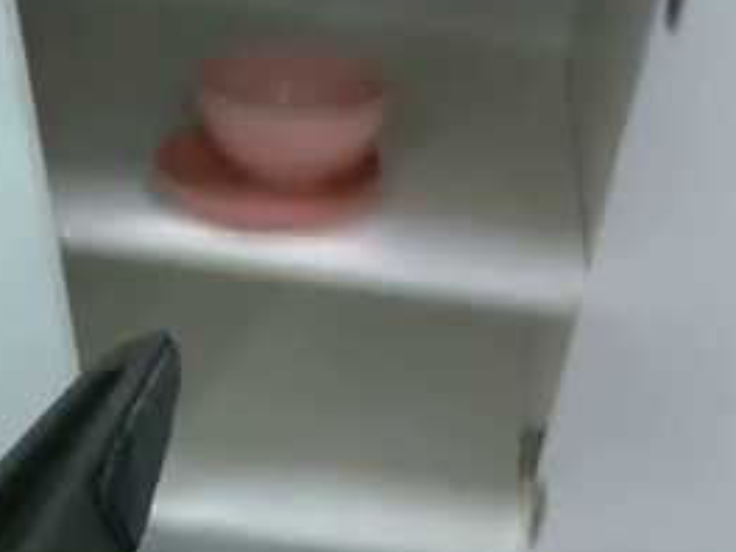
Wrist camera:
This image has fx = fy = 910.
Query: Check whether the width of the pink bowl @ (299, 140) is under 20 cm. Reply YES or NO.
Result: YES.
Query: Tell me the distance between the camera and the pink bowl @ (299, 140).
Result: 62.8 cm.
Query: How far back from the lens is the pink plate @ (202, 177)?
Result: 65.0 cm.
